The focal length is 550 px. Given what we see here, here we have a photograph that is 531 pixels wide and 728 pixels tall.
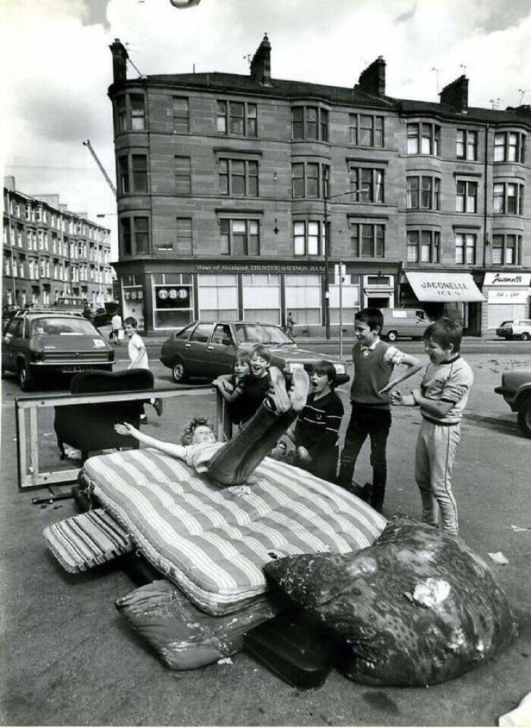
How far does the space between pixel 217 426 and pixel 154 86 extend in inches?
1139

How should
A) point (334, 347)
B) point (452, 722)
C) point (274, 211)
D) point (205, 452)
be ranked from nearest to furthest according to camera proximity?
point (452, 722), point (205, 452), point (334, 347), point (274, 211)

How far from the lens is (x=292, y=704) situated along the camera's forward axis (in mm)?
2381

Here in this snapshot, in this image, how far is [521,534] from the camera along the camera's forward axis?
4336mm

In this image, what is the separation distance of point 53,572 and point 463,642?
2596 mm

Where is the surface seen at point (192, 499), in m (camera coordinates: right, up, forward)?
(-0.50, -0.92, 3.76)

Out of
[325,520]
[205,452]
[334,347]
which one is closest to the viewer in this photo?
[325,520]

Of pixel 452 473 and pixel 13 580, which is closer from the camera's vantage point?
pixel 13 580

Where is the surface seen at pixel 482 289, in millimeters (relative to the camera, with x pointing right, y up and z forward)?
(14391, 4919, 36719)

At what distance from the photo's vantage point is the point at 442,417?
12.7 ft

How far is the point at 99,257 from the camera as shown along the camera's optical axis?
46188 millimetres

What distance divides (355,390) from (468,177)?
3640 cm

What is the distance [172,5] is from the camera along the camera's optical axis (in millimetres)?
3459

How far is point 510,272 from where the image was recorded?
1457 inches

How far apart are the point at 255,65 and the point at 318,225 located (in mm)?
9505

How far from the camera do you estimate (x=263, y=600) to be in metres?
2.82

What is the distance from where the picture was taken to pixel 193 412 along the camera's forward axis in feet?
32.0

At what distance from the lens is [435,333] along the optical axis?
3.88m

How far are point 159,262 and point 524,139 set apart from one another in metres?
25.9

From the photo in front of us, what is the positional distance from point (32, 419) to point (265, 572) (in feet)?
10.9

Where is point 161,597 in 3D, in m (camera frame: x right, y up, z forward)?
(-0.53, -1.21, 2.86)

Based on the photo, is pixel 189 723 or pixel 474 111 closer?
pixel 189 723

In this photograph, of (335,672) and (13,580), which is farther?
(13,580)
